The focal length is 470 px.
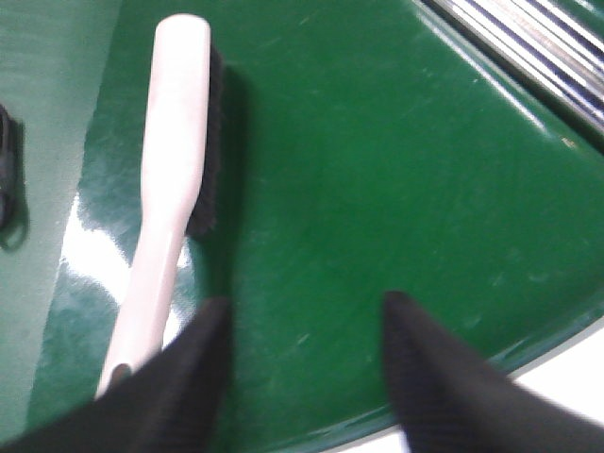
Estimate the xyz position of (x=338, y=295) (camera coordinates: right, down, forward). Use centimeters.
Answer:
(2.4, 5.6, 30.8)

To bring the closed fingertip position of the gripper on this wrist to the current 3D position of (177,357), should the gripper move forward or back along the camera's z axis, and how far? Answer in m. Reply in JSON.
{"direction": "back", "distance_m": 0.024}

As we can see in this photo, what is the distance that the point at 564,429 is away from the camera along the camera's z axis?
0.061 meters

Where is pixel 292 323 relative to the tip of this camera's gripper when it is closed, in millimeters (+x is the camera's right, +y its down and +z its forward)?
(-6, 42, 180)

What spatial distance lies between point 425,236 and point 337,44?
0.175 metres

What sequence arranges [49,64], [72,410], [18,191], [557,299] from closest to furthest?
[72,410], [557,299], [18,191], [49,64]

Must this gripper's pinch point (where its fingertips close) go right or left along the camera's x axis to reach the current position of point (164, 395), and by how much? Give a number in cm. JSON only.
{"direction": "left", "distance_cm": 2.6}

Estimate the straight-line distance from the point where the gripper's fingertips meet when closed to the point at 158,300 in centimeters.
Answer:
11.7

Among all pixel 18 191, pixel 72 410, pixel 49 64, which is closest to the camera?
pixel 72 410

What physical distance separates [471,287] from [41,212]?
30.0 centimetres

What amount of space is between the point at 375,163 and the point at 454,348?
26.3 cm

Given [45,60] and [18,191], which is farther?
[45,60]

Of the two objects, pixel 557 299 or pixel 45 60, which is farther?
pixel 45 60

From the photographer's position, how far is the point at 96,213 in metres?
0.329

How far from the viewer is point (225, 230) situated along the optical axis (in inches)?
12.79

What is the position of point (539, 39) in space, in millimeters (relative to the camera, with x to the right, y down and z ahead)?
(193, -140, 383)

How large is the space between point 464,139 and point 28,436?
13.24 inches

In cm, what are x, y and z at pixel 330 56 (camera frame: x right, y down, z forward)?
(2.3, -12.6, 38.0)

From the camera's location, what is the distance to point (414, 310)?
10.8 cm

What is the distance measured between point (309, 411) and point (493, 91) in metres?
0.271

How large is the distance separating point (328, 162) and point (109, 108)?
0.581ft

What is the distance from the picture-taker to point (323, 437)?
26.8cm

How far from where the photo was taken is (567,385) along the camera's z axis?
0.263 metres

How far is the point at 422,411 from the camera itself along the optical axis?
10.7 centimetres

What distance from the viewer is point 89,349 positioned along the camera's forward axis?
29.4cm

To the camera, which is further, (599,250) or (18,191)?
(18,191)

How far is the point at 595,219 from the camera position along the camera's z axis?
320mm
